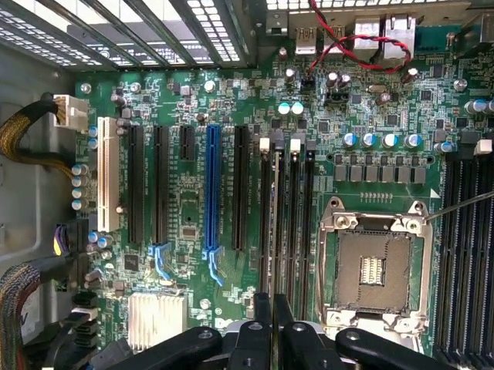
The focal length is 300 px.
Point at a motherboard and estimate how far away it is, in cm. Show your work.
Pixel: (228, 184)
Edge pixels: (74, 200), (460, 200)
Span in the image = 460 - 74 = 386 px
True span ≈ 28.4 cm
Depth = focal length * true span / span in the image = 300 * 28.4 / 386 = 22.1 cm
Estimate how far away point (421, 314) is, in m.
0.212
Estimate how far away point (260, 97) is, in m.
0.221
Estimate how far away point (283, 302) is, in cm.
12.6
